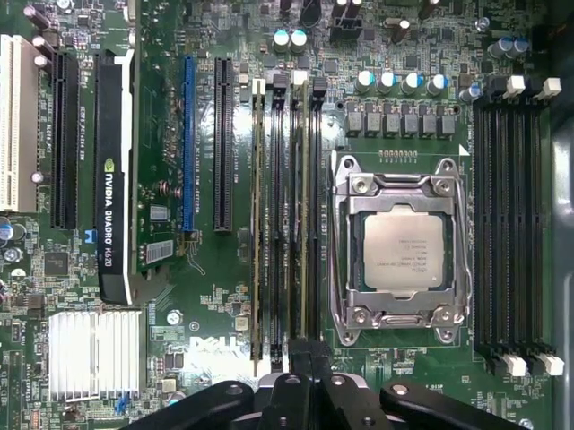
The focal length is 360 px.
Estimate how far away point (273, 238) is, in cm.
19.0
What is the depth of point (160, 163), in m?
0.143
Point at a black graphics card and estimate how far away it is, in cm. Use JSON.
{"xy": [115, 179], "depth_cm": 11.9}
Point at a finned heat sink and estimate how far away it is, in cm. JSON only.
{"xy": [94, 354], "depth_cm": 17.5}
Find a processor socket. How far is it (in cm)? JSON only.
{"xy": [404, 252], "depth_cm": 18.9}
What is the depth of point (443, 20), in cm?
20.0
